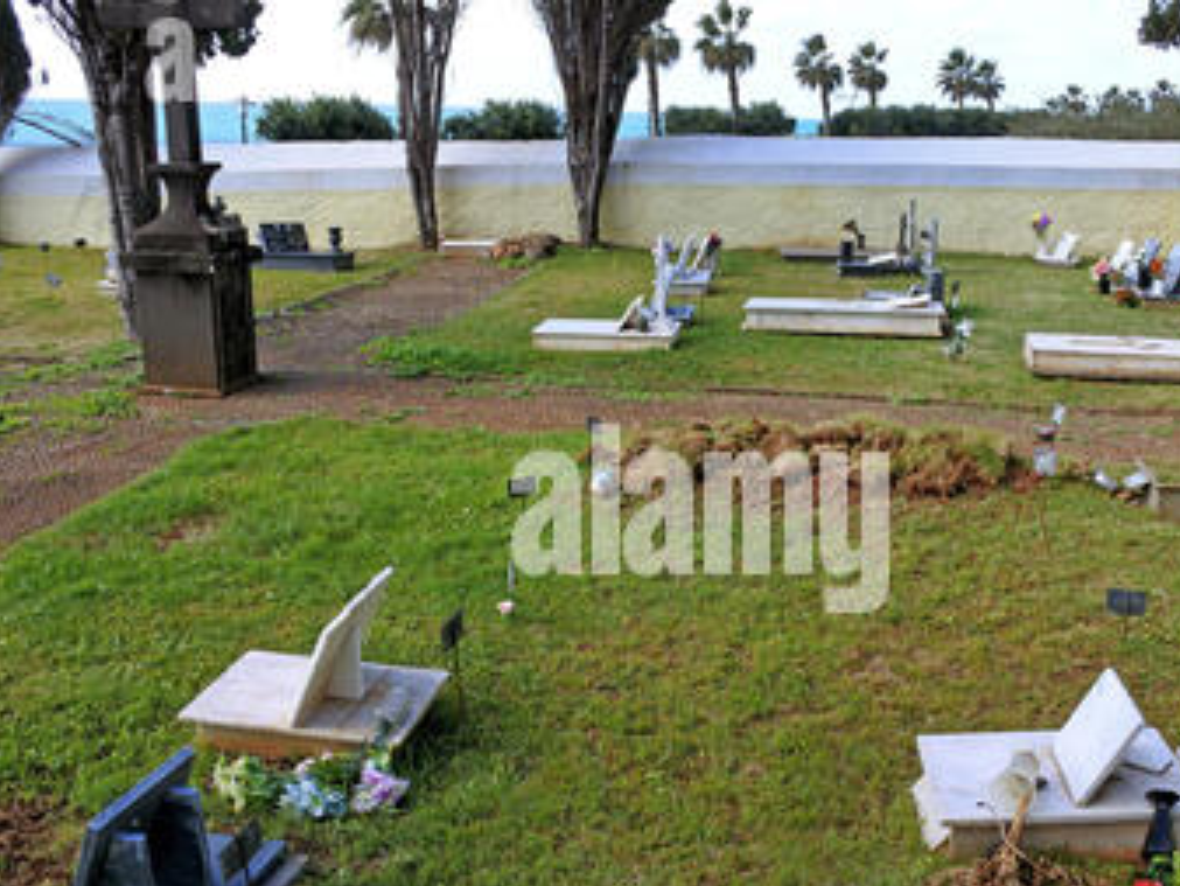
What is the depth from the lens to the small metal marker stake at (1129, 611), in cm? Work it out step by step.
Opposite edges: (1123, 587), (1123, 641)
True span across the view ≈ 24.3 cm
Span in the image = 641 - 587 = 54 px
Focal length ≈ 1220 px
Distance from the camera = focal length * true span / span in the image = 1220 * 24.3 / 54 = 549.0 cm
